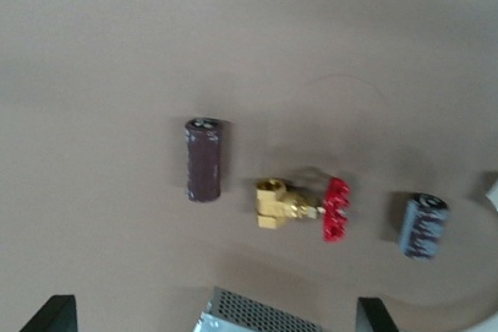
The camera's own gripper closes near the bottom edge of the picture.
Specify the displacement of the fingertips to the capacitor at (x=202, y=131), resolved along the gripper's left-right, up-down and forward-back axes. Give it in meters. You'd move 0.023 metres left, 0.054 metres up and 0.198 metres forward.
